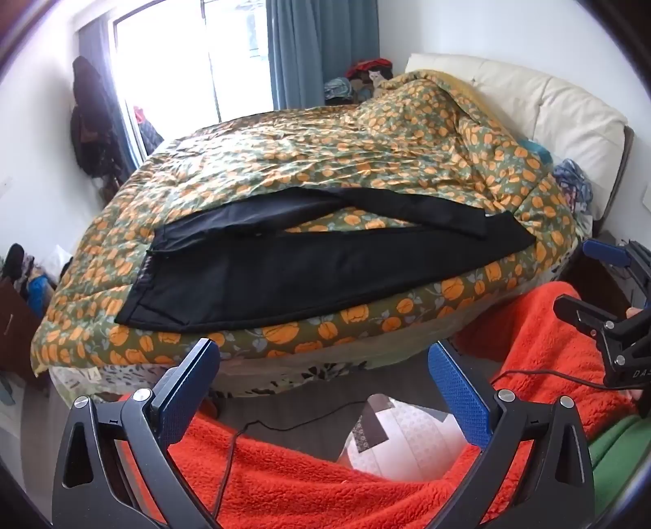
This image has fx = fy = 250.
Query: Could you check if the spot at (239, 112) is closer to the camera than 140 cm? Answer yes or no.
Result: No
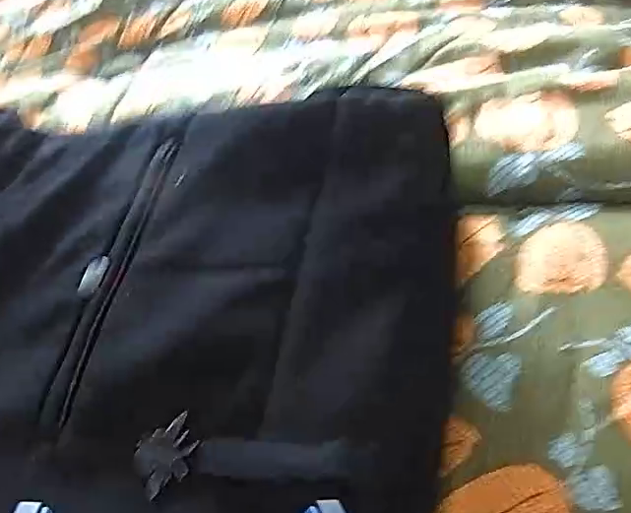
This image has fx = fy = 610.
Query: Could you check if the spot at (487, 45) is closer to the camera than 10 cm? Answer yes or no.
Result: No
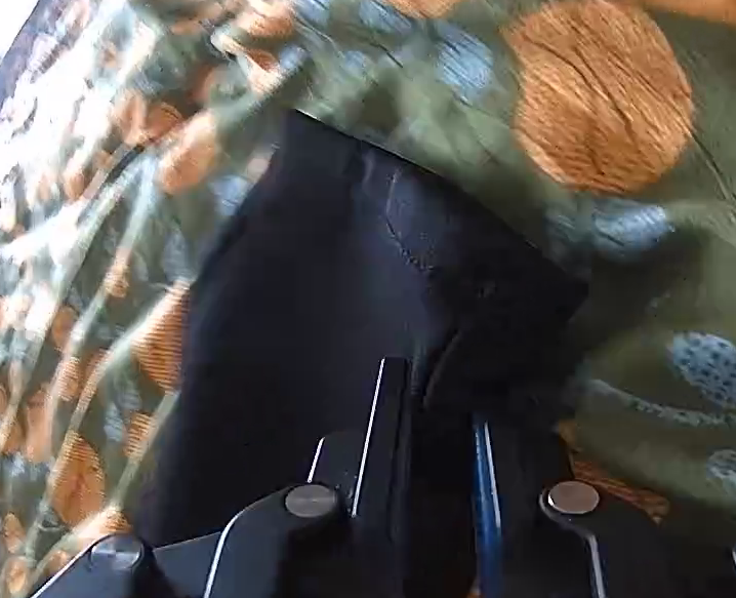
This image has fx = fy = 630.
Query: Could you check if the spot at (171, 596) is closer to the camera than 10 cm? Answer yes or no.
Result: Yes
